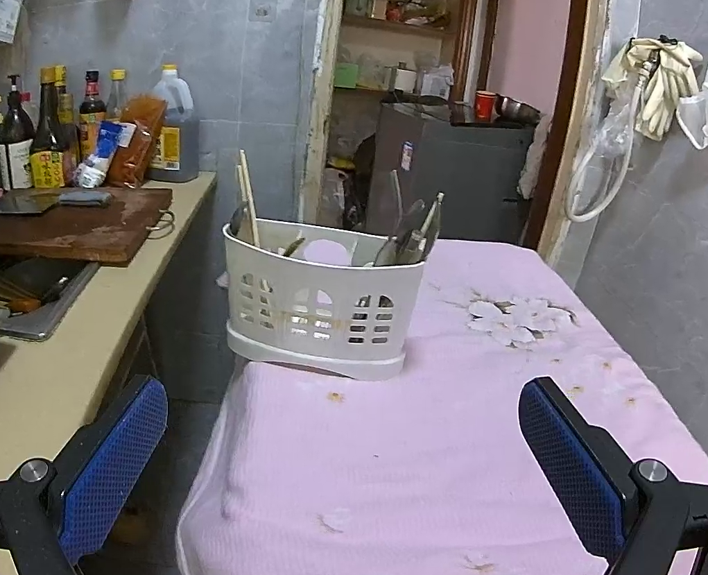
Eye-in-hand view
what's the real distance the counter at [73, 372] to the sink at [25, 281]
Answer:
25.3 cm
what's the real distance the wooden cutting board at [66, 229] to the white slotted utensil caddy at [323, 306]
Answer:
43.4 cm
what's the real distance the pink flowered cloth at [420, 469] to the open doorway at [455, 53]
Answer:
215.2 cm
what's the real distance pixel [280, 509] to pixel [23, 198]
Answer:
71.8 cm
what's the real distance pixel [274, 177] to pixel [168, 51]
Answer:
39.1 cm
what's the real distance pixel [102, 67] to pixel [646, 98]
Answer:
127.0 cm
